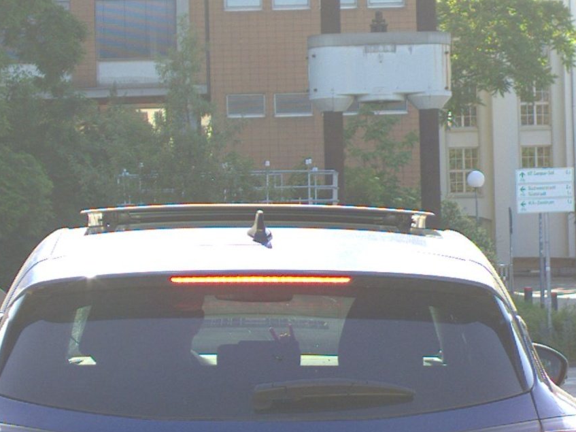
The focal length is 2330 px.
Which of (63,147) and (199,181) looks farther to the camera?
(63,147)

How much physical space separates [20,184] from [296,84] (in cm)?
2708

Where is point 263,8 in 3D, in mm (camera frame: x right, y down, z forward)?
(-834, -7030, 79655)

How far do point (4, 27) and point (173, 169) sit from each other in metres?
13.0

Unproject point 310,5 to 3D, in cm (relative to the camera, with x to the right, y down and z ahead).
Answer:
(76, -716, 7974)

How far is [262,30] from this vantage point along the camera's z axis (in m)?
79.7

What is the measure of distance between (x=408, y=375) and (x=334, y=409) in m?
0.19

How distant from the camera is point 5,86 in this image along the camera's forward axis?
53.6m

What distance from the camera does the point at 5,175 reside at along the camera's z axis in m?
53.4

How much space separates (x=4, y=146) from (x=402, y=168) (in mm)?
15003

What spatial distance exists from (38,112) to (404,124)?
1147 cm

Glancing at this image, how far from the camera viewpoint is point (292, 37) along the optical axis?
3135 inches

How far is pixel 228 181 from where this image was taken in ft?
135

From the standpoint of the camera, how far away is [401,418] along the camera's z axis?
494 cm

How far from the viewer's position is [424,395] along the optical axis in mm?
5122

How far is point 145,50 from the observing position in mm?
79873

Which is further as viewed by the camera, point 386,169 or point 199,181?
point 386,169

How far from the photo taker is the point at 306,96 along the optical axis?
79.8 meters

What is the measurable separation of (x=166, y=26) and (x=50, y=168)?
25866 mm

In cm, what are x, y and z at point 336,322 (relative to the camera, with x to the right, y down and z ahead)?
(11, 23, 504)
